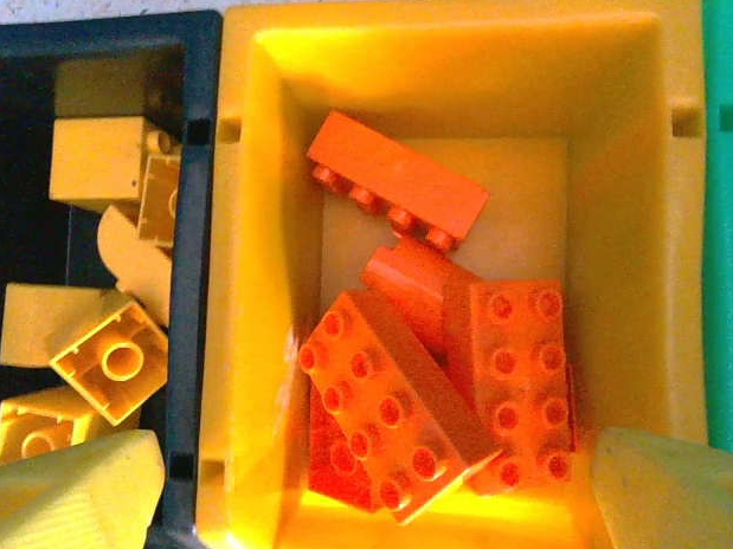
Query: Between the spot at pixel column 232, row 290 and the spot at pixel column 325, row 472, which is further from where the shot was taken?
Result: the spot at pixel column 325, row 472
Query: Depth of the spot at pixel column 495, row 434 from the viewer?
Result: 13.4 cm
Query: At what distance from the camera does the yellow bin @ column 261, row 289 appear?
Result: 13.1 cm
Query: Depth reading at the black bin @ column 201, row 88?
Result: 12.5 cm
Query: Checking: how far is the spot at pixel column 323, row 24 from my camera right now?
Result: 12.1 cm
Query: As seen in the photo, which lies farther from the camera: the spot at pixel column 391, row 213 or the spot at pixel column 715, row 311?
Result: the spot at pixel column 391, row 213
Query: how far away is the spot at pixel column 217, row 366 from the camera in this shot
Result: 11.9 cm
